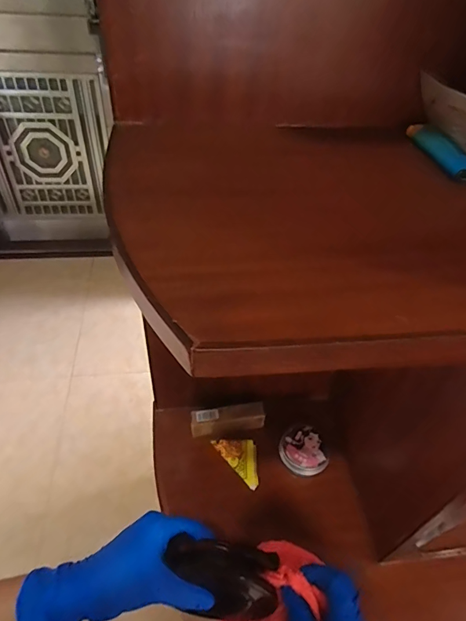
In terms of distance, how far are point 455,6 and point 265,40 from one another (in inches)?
5.31

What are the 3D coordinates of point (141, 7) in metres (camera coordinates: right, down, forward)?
(-0.060, -0.199, 0.266)

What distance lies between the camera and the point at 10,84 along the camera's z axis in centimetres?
170.0

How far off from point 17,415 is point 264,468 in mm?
1307

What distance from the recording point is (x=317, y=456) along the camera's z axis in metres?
0.558

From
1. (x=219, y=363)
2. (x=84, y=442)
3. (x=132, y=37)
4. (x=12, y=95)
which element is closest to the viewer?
(x=219, y=363)

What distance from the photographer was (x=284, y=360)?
176 mm

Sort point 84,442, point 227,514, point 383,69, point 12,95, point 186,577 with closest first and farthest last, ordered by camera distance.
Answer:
point 383,69 < point 186,577 < point 227,514 < point 84,442 < point 12,95

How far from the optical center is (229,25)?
0.284m

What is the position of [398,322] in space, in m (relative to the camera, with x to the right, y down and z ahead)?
(0.075, 0.005, 0.185)

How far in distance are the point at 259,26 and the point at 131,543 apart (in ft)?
1.422

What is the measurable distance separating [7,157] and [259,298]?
7.146 feet

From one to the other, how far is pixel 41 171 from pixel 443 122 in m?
2.122

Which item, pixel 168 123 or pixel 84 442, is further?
pixel 84 442

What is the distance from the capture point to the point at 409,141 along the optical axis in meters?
0.335

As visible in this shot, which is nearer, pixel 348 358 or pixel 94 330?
pixel 348 358

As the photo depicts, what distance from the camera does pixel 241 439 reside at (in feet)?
1.938

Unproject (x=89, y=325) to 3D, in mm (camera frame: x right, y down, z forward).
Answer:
(-653, 70, 1853)

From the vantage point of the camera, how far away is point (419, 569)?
1.652 feet

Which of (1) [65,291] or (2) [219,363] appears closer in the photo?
(2) [219,363]

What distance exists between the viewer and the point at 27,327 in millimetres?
1787

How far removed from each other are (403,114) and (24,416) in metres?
1.612

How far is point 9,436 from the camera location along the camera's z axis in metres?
1.486
